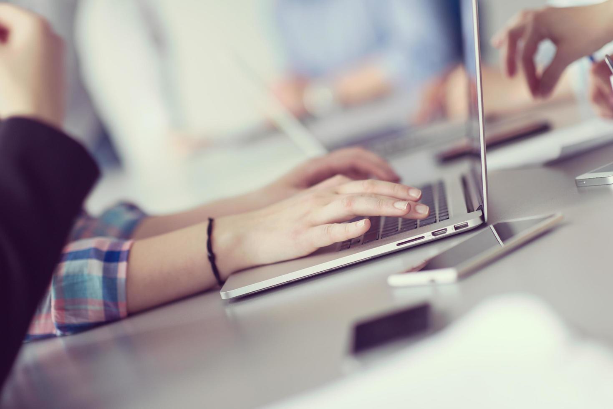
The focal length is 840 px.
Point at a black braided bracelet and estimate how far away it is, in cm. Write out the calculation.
Pixel: (211, 253)
Edge pixels: (208, 218), (220, 286)
Apparent size = √((220 - 208)² + (286 - 218)²) = 69 px
Actual size ≈ 5.9 cm
Distance from the camera = focal length × actual size / apparent size = 840 × 5.9 / 69 = 71.8 cm
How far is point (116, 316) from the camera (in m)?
0.719
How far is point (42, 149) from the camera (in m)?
0.590
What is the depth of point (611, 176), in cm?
66.0
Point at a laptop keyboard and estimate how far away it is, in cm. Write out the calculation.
Pixel: (405, 224)
Edge pixels: (339, 249), (445, 197)
Apparent size = √((445 - 339)² + (249 - 197)²) = 118 px
Actual size ≈ 10.1 cm
Distance from the camera = focal length × actual size / apparent size = 840 × 10.1 / 118 = 71.9 cm
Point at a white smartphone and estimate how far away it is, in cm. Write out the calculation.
Pixel: (475, 251)
Edge pixels: (392, 286), (560, 214)
Apparent size = √((560 - 392)² + (286 - 214)²) = 183 px
Actual size ≈ 12.8 cm
Distance from the camera = focal length × actual size / apparent size = 840 × 12.8 / 183 = 58.8 cm
